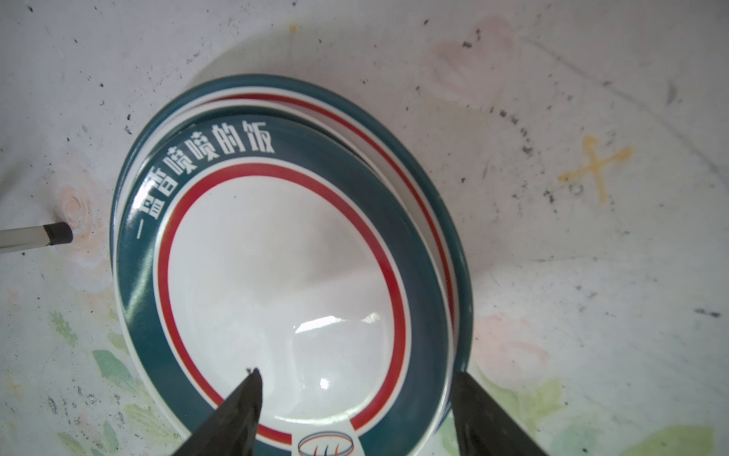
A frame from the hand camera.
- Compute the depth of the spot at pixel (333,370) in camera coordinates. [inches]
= 5.5
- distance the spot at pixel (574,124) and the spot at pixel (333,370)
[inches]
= 6.1
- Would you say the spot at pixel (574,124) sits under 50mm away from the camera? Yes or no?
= no
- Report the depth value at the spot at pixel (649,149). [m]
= 0.102
